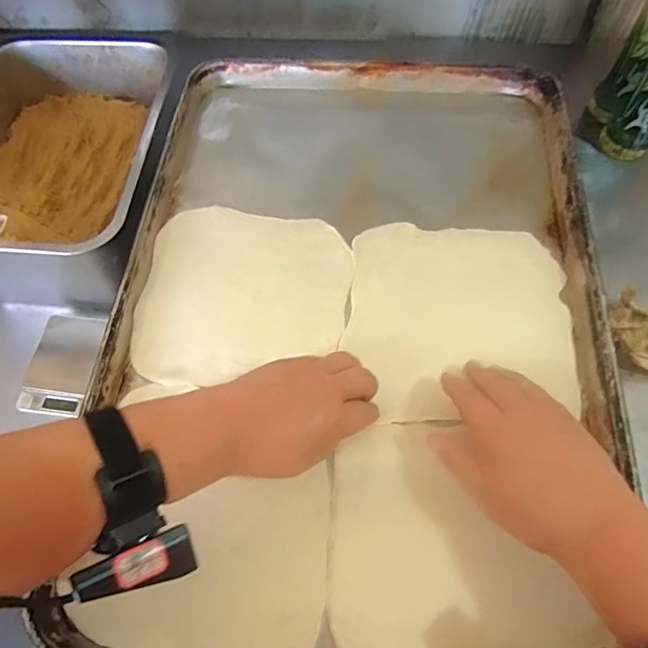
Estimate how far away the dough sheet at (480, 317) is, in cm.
43.0
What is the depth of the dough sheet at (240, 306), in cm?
45.0
